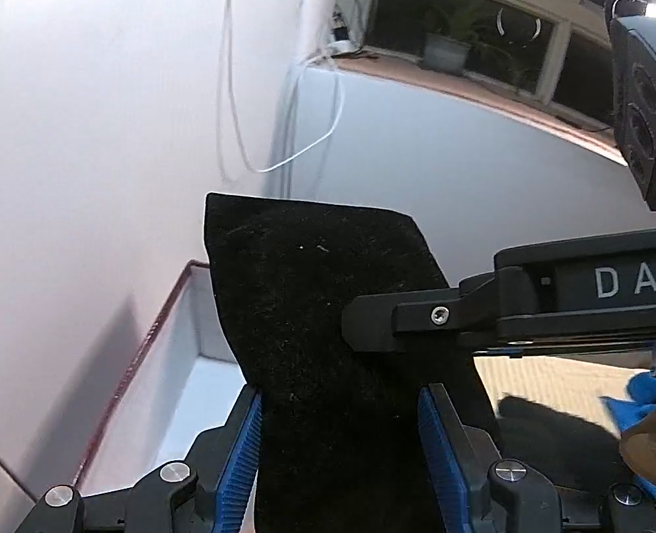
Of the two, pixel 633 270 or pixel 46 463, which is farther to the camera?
pixel 46 463

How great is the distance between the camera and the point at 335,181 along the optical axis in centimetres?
68.8

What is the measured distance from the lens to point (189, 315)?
298 mm

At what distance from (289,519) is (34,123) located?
19.1 cm

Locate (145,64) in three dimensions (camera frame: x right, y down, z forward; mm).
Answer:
(-117, -130, 218)

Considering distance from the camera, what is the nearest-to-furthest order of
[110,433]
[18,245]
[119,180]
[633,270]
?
[633,270], [18,245], [110,433], [119,180]

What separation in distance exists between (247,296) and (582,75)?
147.6 centimetres

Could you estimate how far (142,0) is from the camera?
18.7cm

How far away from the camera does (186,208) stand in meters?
0.35

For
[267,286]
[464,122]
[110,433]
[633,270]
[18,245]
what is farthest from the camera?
[464,122]

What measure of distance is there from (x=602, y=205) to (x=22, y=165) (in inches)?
31.62

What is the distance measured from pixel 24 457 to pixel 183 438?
13.0 centimetres

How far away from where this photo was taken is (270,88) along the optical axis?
511 mm

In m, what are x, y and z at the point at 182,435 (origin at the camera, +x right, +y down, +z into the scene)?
(-0.112, 0.126, 0.274)

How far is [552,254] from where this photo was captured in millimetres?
62

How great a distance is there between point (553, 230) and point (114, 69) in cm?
71.9

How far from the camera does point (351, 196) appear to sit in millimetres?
699

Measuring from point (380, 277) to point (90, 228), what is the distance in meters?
0.17

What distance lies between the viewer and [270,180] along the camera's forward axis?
65.6 centimetres

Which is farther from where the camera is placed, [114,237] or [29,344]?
[114,237]

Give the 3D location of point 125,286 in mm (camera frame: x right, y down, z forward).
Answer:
(-148, 13, 271)

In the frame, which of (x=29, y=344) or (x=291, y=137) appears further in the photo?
(x=291, y=137)

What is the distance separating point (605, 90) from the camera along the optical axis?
1095 mm
